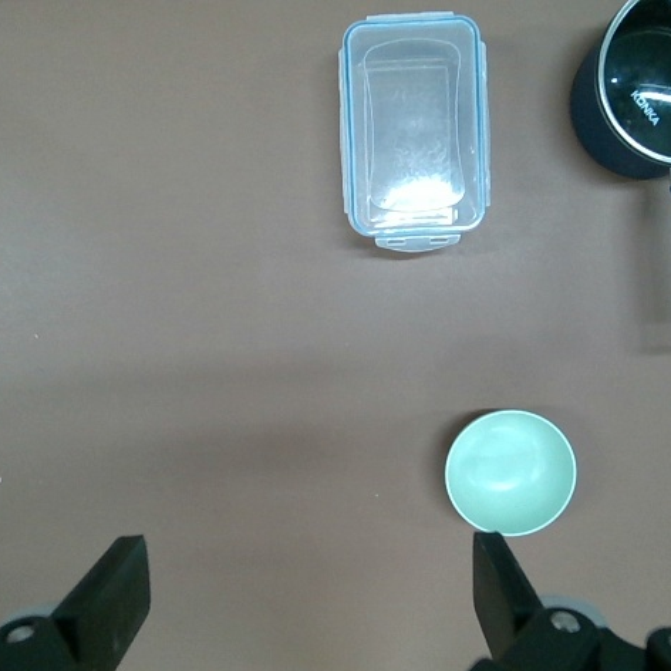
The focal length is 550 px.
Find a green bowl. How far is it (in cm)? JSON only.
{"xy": [509, 468], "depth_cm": 61.3}
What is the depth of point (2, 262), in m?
0.624
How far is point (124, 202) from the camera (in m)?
0.611
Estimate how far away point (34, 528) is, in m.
0.650
